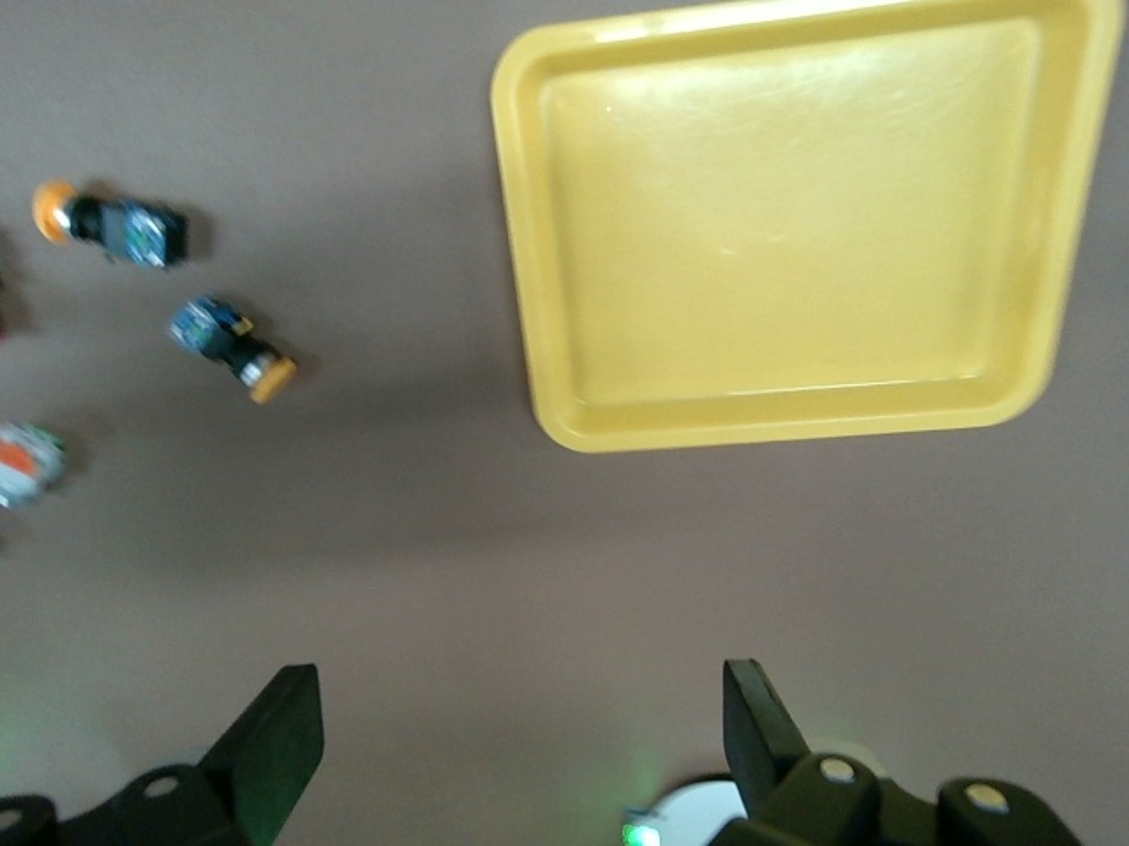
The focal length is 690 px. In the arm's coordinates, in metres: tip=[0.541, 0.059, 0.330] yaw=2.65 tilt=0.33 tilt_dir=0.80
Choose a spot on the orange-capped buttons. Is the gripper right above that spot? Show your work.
Orange-capped buttons: at (233, 344)
Where the gripper would land: (592, 308)
Offset right in the image ≈ -0.245 m
Offset up in the image ≈ -0.021 m
Image right, in the arm's axes = (cos(yaw), sin(yaw)) = (cos(2.65), sin(2.65)) = (-0.882, 0.472)
Image up, in the arm's axes = (-sin(yaw), cos(yaw)) = (-0.472, -0.882)
Move = offset right × image right + offset up × image up = -0.245 × (-0.882, 0.472) + (-0.021) × (-0.472, -0.882) = (0.226, -0.097) m
New position = tip + move = (0.541, 0.059) + (0.226, -0.097) = (0.767, -0.038) m
Length of the move = √(0.226² + (-0.097)²) = 0.246 m
Lined up (within 0.02 m)? 0.246 ≥ 0.02, so no
